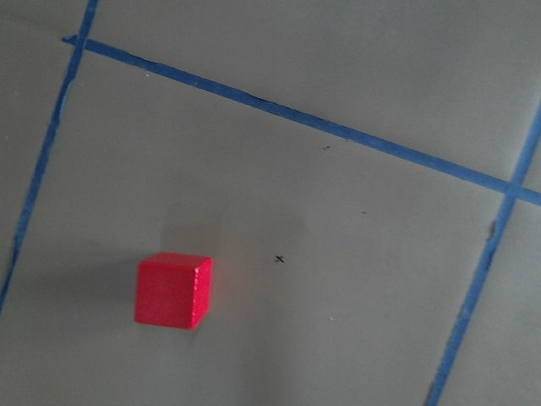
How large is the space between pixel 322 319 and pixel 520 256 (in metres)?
0.177

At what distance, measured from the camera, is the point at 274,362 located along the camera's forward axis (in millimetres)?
354

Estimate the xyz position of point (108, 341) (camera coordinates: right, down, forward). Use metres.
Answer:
(-0.152, 0.130, 0.364)

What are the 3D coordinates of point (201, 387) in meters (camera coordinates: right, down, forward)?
(-0.064, 0.171, 0.360)

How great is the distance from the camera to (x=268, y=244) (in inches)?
13.74

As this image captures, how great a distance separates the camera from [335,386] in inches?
13.79

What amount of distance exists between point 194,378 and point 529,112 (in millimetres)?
374

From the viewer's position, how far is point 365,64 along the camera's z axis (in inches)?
13.19

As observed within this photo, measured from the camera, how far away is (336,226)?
0.343 meters

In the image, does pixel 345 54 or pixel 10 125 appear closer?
pixel 345 54

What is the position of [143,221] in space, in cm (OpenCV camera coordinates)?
(-11.7, 1.8, 35.7)

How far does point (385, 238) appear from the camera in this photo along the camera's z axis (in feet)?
1.118

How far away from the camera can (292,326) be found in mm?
351

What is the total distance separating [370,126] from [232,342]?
0.750ft

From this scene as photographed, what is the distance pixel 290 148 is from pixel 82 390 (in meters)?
0.299

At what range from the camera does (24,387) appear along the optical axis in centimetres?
37.2

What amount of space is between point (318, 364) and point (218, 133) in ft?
0.738

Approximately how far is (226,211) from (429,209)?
0.177 meters

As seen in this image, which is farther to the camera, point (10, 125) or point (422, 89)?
point (10, 125)

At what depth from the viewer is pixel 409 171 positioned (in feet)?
1.104
